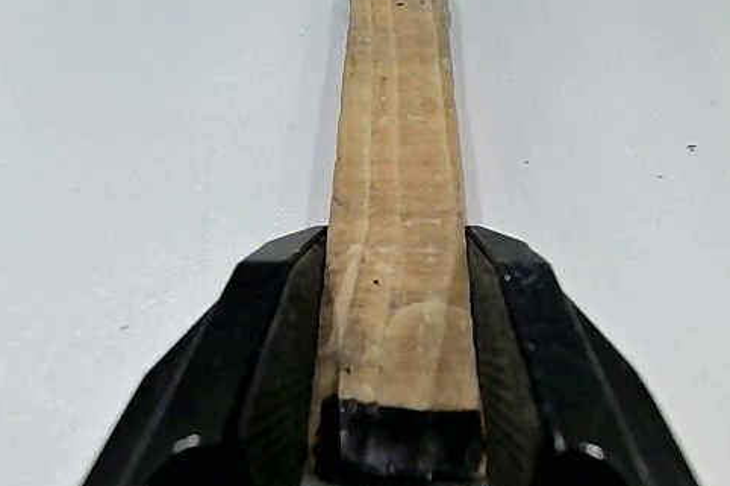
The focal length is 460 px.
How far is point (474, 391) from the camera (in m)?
0.08
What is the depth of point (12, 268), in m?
0.10
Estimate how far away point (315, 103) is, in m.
0.12
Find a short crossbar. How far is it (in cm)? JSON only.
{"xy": [399, 180], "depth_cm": 10.3}
